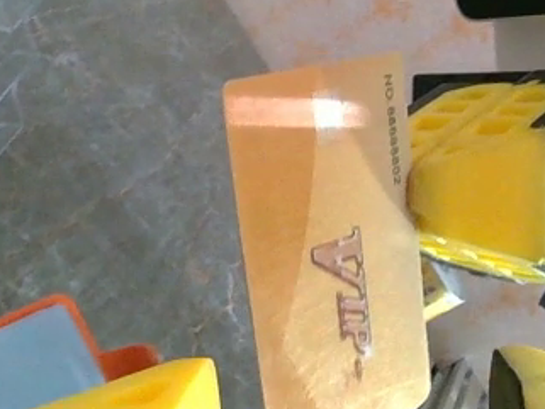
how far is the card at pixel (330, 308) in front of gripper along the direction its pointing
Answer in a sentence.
The axial distance from the jaws to the card at pixel (330, 308) is 1.4 in.

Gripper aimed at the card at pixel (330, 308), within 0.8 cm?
no

